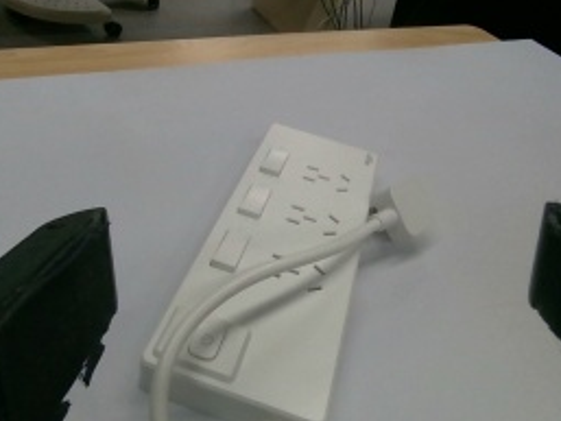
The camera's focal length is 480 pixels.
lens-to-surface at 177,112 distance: 39.8 cm
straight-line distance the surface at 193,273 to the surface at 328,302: 7.3 cm
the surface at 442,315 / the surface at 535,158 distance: 23.8 cm
